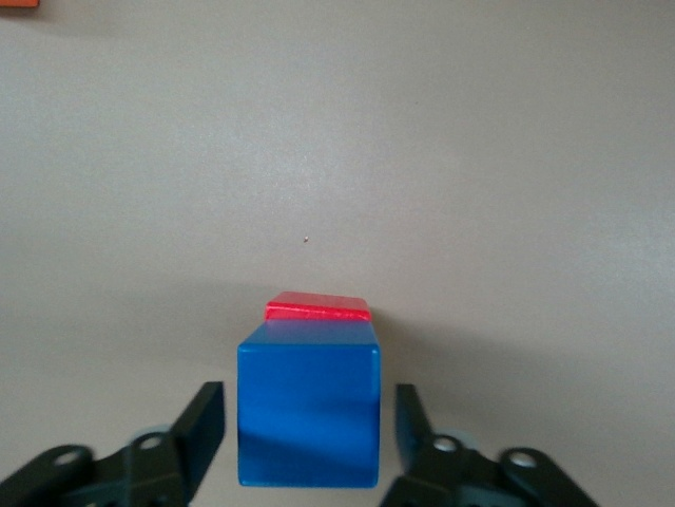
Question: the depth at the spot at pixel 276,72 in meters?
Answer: The depth is 0.283 metres.

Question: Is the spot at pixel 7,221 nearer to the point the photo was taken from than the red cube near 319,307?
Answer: No

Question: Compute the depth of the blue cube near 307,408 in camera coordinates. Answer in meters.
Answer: 0.141 metres.

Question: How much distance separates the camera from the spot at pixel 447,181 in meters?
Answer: The spot at pixel 447,181 sits about 0.283 metres away.

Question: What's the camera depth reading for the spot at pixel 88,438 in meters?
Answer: I'd estimate 0.290 metres.

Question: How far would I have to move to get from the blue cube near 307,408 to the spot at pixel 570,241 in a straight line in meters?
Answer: Straight line: 0.232 metres.

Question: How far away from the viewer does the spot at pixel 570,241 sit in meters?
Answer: Roughly 0.283 metres from the viewpoint.

